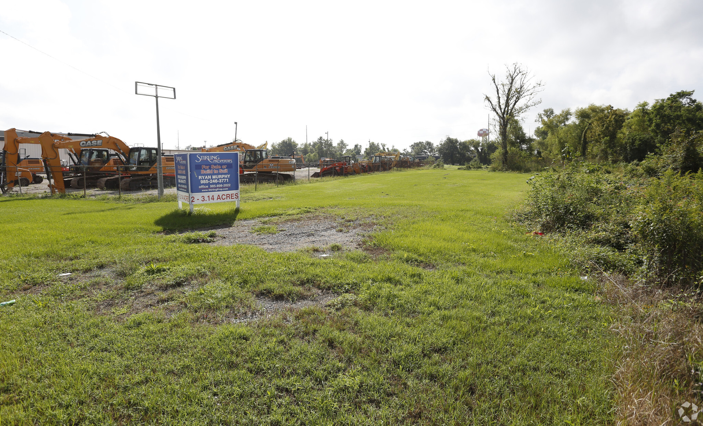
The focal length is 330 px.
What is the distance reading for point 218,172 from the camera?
436 inches

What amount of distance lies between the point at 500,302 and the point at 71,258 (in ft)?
24.3

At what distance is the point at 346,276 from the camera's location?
5148mm

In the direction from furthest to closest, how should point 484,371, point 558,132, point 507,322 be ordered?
1. point 558,132
2. point 507,322
3. point 484,371

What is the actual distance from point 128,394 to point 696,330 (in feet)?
14.8

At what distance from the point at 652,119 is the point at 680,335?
4636 cm

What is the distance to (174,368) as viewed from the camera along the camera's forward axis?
297cm

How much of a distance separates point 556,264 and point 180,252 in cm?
705

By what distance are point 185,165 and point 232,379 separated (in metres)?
9.40

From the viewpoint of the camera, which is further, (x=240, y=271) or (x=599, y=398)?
(x=240, y=271)

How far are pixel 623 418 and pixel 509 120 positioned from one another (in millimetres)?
53626

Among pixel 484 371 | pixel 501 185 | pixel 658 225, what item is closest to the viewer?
pixel 484 371

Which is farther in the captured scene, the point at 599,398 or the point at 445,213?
the point at 445,213

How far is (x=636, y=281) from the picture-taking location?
4699 mm

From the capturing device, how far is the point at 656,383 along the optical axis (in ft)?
7.92

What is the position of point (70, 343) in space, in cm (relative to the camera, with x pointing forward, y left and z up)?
(334, 288, -134)

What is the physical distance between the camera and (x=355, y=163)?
1535 inches

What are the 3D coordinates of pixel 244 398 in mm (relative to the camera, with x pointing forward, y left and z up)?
(2668, 877, -1517)

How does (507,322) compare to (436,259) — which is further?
(436,259)

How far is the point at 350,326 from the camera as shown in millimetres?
3760

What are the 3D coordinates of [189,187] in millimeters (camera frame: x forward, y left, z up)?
(10516, 5216, 813)

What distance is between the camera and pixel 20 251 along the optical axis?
20.2ft

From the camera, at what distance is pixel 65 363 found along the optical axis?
3.01 m
